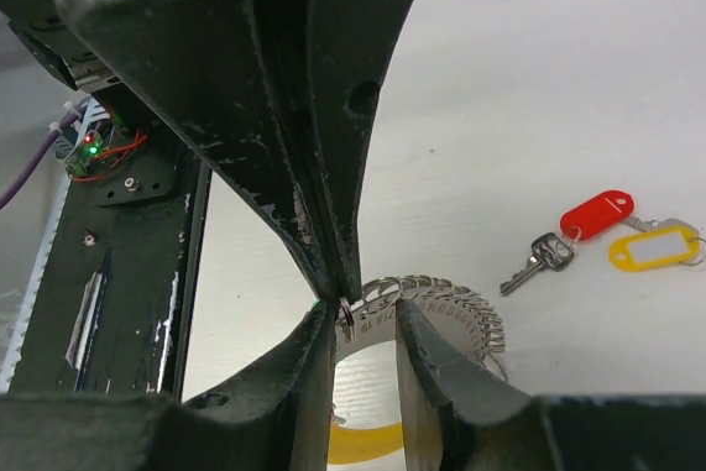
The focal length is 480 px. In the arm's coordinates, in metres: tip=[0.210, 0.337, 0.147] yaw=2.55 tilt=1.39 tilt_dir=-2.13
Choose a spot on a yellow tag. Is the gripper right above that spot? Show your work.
Yellow tag: pixel (673, 245)
Where the gripper would land: (366, 308)
Error right in the picture ~ 0.157 m
Error up in the picture ~ 0.080 m
Picture right, in the arm's axes = (cos(yaw), sin(yaw)) = (cos(2.55), sin(2.55)) = (-0.830, 0.558)
Picture up, in the arm's axes = (-sin(yaw), cos(yaw)) = (-0.558, -0.830)
Move = error right * picture right + error up * picture up = 0.157 * (-0.830, 0.558) + 0.080 * (-0.558, -0.830) = (-0.175, 0.021) m
Goal = tip + move = (0.210, 0.337) + (-0.175, 0.021) = (0.035, 0.358) m
Length of the move = sqrt((-0.175)**2 + 0.021**2) = 0.176 m
Lined up (within 0.02 m)? 0.176 >= 0.02, so no
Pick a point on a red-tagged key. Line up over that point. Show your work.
Red-tagged key: pixel (610, 208)
Where the gripper would land: (366, 308)
Error right in the picture ~ 0.129 m
Error up in the picture ~ 0.109 m
Picture right, in the arm's axes = (cos(yaw), sin(yaw)) = (cos(2.55), sin(2.55)) = (-0.830, 0.558)
Picture up, in the arm's axes = (-sin(yaw), cos(yaw)) = (-0.558, -0.830)
Move = error right * picture right + error up * picture up = 0.129 * (-0.830, 0.558) + 0.109 * (-0.558, -0.830) = (-0.168, -0.018) m
Goal = tip + move = (0.210, 0.337) + (-0.168, -0.018) = (0.042, 0.319) m
Length of the move = sqrt((-0.168)**2 + (-0.018)**2) = 0.169 m
Lined up before the move (within 0.02 m)? 0.169 >= 0.02, so no
